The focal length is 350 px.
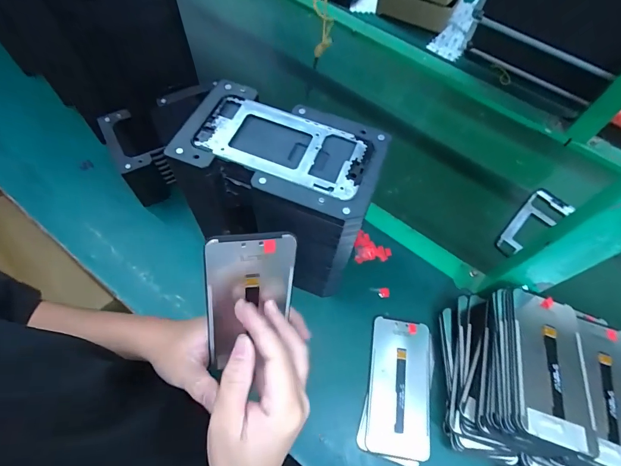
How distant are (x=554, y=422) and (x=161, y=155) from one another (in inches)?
21.74

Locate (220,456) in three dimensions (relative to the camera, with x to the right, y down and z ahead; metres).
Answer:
(-0.067, 0.165, 0.255)

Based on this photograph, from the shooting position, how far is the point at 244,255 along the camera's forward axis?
0.278 metres

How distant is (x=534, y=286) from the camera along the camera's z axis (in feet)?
1.328

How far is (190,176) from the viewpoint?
353 mm

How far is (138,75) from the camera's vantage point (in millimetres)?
492

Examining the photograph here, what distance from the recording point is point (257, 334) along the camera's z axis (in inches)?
10.60

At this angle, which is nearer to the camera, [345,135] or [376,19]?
[345,135]

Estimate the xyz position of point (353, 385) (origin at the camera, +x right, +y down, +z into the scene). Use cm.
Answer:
(5.3, 19.1, 43.2)

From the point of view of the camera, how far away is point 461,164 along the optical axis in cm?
61.5

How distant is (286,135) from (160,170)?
0.269m

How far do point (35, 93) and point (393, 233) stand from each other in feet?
2.258

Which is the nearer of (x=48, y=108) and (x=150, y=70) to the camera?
(x=150, y=70)

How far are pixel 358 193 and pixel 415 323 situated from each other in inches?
9.55

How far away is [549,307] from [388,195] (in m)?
0.273

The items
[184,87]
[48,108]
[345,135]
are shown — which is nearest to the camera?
[345,135]

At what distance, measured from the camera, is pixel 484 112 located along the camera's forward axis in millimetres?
712

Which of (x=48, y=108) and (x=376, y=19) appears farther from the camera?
(x=376, y=19)

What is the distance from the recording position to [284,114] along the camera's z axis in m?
0.341

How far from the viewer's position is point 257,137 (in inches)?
13.10

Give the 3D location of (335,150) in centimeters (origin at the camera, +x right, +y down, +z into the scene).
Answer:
(2.4, -8.0, 33.1)

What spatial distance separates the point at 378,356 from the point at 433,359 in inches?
2.77

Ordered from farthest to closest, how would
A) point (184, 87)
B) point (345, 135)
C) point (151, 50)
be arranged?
point (184, 87)
point (151, 50)
point (345, 135)
